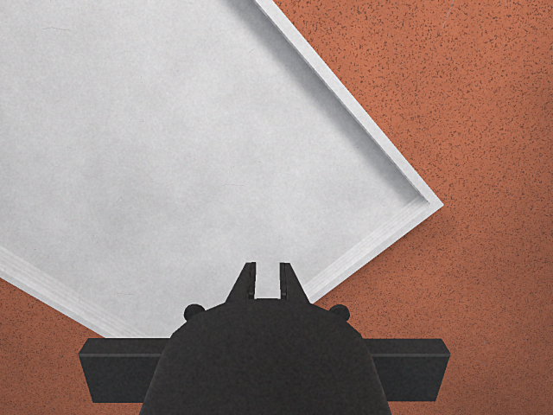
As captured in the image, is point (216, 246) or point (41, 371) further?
point (41, 371)

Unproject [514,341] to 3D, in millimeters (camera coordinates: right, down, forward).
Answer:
(209, 118, 289)

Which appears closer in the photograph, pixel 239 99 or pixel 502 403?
pixel 239 99

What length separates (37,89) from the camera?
0.605 feet

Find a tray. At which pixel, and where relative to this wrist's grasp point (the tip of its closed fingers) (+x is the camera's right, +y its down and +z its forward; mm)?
[182, 160], offset (-55, -53, 72)

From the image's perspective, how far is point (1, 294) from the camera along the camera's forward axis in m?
0.248

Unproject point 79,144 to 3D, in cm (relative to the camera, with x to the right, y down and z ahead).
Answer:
(-11.9, -3.8, 19.9)

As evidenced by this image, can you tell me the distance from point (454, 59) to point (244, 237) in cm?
16.8

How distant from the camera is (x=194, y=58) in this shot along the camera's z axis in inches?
7.10

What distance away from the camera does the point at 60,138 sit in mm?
197

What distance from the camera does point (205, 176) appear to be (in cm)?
21.0

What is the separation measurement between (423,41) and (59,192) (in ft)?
0.782

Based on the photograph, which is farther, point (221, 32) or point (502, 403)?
point (502, 403)

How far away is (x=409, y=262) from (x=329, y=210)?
0.259 feet

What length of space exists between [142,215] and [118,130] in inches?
2.26

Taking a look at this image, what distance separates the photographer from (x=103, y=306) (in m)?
0.253

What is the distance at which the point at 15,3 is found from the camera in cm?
16.7

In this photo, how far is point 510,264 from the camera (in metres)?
0.252
